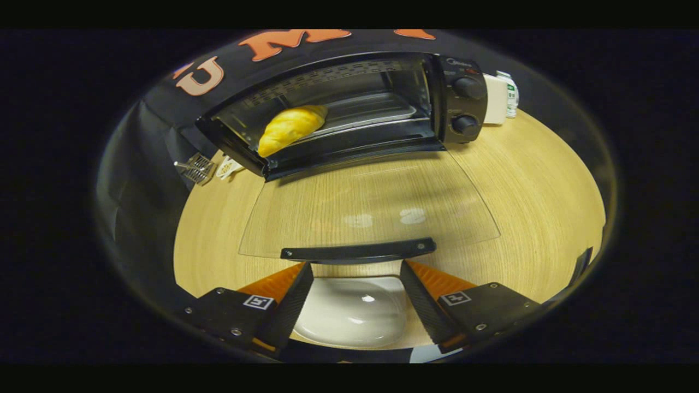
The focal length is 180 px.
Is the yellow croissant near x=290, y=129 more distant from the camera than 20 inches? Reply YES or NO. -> NO
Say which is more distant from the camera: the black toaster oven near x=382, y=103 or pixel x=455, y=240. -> The black toaster oven near x=382, y=103 is further away.
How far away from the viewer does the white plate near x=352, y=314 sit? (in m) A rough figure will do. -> The camera is 0.16 meters from the white plate near x=352, y=314.
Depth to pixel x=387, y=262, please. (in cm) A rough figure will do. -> Estimated at 19 centimeters.
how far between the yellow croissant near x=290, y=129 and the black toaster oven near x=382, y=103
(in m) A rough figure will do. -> About 0.16 meters apart.
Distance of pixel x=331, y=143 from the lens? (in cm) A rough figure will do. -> 25 centimeters or so.
